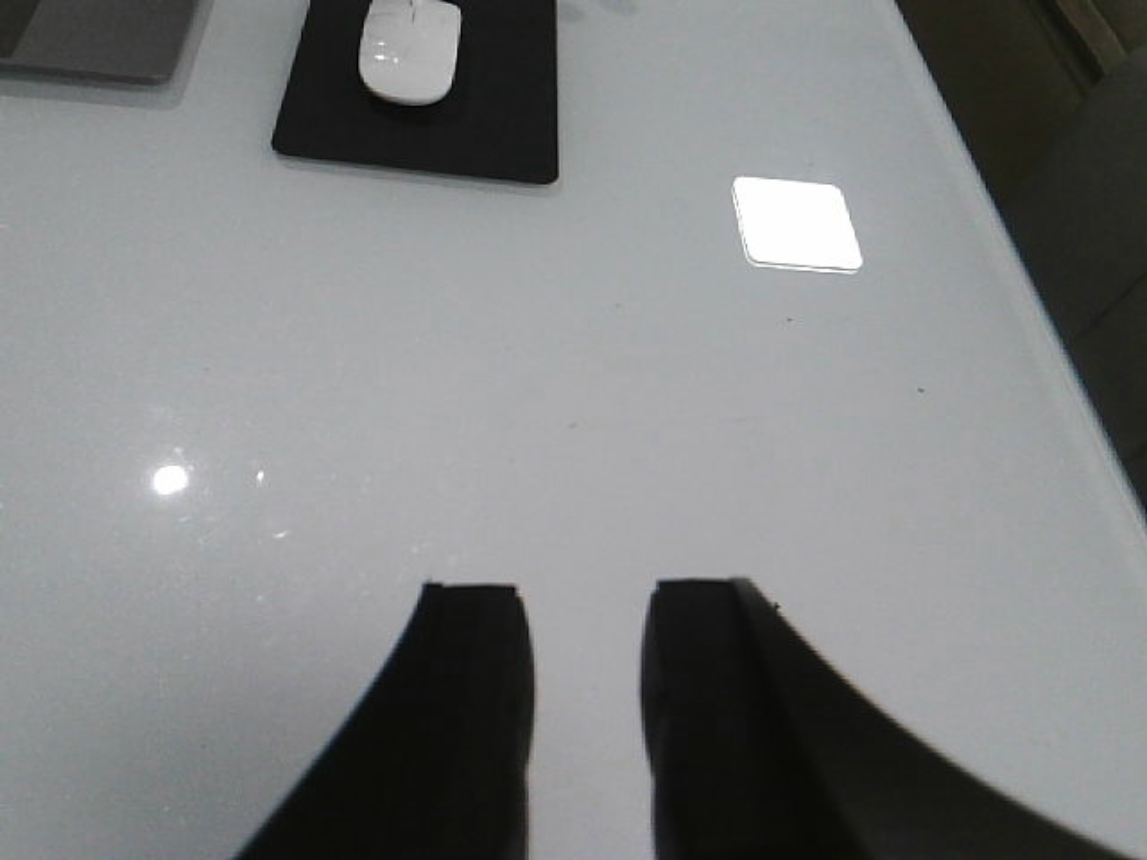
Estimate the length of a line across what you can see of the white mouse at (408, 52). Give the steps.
Real size ≈ 5.7 cm
Edge pixels: (361, 52), (456, 52)
Size in pixels = 456 - 361 = 95 px
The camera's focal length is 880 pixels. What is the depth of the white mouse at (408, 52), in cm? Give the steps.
Distance from the camera = focal length × real size / size in pixels = 880 × 5.7 / 95 = 52.8 cm
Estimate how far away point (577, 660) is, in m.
0.357
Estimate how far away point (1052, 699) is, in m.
0.381
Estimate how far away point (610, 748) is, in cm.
34.0
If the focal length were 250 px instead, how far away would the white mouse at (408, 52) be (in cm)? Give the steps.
Distance from the camera = focal length × real size / size in pixels = 250 × 5.7 / 95 = 15.0 cm
